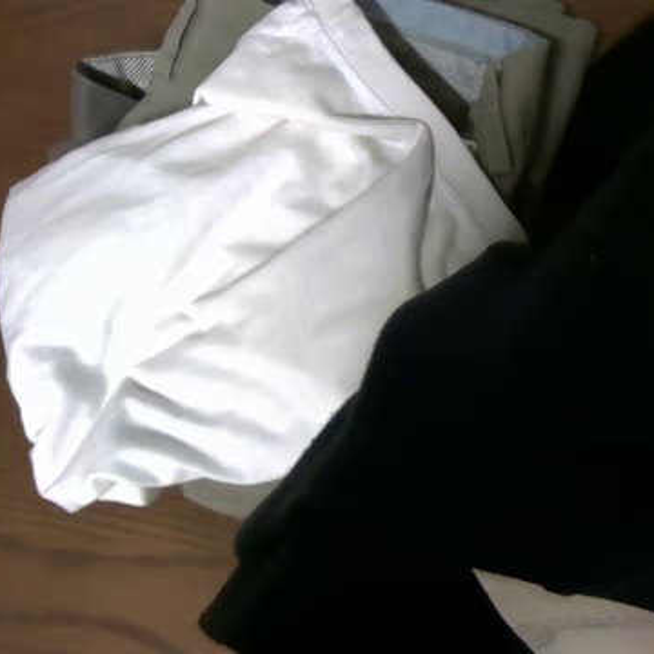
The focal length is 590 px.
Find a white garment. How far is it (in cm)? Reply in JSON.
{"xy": [224, 242], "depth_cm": 26.9}
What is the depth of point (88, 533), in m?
0.394
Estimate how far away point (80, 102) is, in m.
0.330
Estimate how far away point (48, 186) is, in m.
0.290
